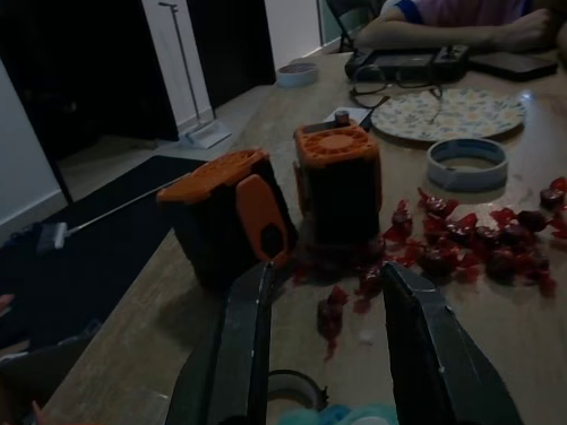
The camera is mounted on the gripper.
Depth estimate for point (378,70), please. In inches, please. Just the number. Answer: 29.0
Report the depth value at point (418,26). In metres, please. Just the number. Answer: 0.801
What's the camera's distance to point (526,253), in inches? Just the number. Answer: 12.6
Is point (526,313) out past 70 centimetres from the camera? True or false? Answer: false
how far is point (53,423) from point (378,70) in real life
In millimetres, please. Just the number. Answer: 655
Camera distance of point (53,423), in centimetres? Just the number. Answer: 26.6
